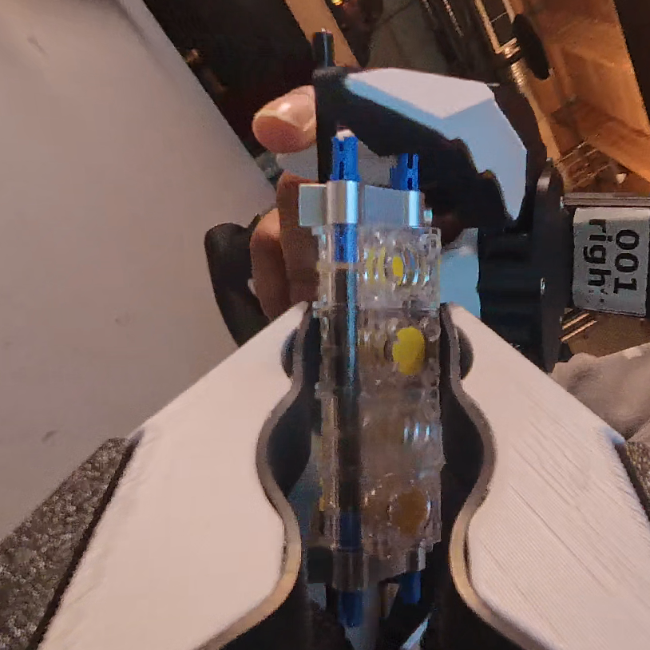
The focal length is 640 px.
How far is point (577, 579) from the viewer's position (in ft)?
0.227

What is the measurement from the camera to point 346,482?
0.118m

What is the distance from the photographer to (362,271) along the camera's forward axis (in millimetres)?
123

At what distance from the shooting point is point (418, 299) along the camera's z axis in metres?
0.127

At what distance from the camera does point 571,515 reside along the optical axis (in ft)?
0.255

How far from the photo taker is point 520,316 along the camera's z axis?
0.211 metres

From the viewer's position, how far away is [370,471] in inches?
4.68
